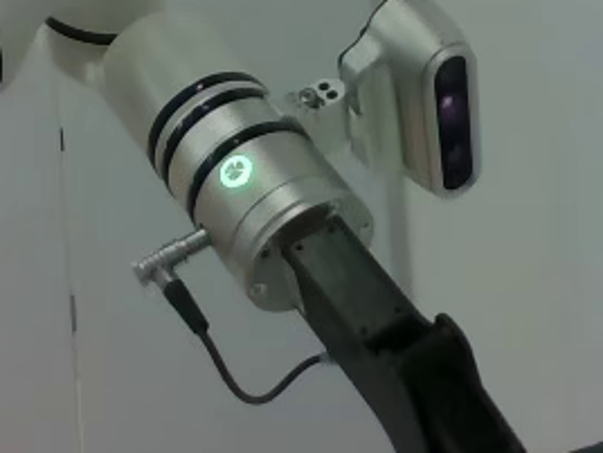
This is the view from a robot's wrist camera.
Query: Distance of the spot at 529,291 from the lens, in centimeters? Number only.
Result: 115
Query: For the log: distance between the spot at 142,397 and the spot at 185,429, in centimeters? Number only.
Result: 6
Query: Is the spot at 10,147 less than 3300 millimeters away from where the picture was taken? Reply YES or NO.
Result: YES
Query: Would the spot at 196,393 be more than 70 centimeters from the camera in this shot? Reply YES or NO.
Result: YES
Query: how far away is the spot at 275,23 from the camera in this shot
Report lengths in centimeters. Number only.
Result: 149
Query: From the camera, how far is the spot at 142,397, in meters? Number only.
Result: 1.49
